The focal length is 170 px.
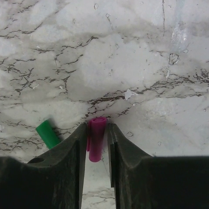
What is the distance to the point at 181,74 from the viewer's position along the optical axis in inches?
5.27

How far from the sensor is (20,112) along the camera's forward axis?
0.150 meters

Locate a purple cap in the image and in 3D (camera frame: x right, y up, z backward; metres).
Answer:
[96,138], at (-0.006, -0.029, -0.147)

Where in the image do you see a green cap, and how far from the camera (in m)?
(48, 134), 0.146 m

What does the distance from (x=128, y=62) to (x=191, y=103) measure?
0.062 m

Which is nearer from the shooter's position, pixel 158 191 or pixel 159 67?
pixel 158 191

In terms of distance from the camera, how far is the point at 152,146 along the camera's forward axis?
156 mm

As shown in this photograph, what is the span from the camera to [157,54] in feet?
0.425

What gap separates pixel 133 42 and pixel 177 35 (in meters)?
0.032

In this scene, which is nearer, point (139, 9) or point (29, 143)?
point (139, 9)

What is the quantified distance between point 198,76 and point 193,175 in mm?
122

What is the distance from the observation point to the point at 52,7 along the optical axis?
12.2 cm

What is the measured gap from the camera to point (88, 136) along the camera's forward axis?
0.151 m

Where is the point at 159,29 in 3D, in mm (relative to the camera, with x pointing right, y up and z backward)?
(40, 55, -124)

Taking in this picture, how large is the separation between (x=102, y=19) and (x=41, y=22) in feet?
0.148

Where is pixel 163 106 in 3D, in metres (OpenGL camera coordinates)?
(0.049, -0.002, -0.143)

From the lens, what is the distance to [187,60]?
13.0 centimetres

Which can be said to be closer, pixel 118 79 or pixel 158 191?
pixel 158 191

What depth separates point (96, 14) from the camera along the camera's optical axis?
122mm
